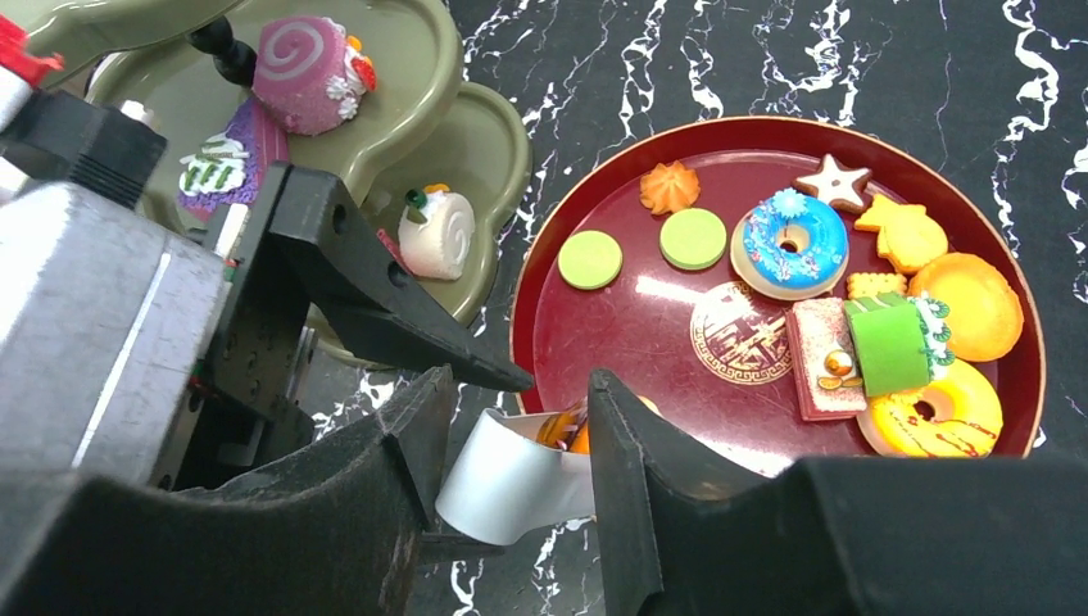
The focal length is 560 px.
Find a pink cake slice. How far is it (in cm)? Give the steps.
Position in the image: (817, 330)
Edges: (815, 300), (835, 419)
Size in pixels = sqrt((835 - 815)^2 + (419 - 300)^2) = 121 px
True size: about 6.8 cm
Depth = focal length * true size / size in pixels = 560 * 6.8 / 121 = 31.5 cm
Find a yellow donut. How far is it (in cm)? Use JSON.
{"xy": [957, 435], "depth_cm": 28.5}
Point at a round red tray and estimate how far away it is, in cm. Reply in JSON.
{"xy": [674, 326], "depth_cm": 36.8}
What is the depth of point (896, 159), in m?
0.357
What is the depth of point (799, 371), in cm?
32.4
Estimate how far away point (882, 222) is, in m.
0.354
